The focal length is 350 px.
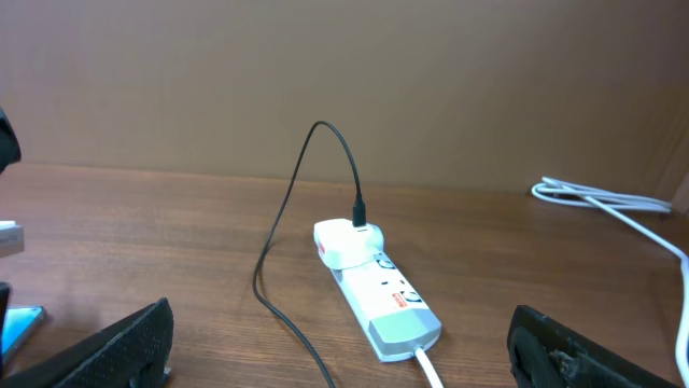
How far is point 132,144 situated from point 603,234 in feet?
2.616

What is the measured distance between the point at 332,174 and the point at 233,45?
0.879ft

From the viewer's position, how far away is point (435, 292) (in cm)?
38.2

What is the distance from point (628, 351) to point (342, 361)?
26.4 cm

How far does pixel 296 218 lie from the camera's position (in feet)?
1.692

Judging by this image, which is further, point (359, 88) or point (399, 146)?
point (399, 146)

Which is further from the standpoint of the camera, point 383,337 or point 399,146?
point 399,146

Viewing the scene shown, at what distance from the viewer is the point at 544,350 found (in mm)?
79

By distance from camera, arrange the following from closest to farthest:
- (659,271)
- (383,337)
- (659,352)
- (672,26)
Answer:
(383,337)
(659,352)
(659,271)
(672,26)

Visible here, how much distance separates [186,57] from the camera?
569 millimetres

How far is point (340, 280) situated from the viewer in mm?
374

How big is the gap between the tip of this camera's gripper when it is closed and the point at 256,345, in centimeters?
24.9

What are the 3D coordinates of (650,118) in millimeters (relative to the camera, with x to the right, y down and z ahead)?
(503, -122, 562)

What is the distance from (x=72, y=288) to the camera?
36.5cm

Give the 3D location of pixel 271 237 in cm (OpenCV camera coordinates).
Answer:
(-9.3, 6.0, 46.8)

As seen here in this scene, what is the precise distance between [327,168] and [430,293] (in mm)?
323

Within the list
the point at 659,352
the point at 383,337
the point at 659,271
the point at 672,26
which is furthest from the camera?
the point at 672,26

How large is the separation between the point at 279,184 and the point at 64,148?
421 mm

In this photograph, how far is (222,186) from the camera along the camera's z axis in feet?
1.973

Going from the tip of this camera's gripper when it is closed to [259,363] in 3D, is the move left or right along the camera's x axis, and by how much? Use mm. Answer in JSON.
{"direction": "left", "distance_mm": 68}

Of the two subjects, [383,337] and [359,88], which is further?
[359,88]

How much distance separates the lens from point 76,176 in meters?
0.619

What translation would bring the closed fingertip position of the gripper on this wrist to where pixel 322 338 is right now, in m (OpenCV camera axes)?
(-0.017, 0.099, 0.225)

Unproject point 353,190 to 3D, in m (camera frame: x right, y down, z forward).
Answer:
(0.022, -0.005, 0.614)

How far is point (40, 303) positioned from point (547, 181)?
28.55 inches

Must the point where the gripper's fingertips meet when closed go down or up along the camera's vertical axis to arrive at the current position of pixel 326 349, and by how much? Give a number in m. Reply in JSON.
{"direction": "down", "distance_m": 0.104}

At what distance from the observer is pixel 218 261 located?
1.368 feet
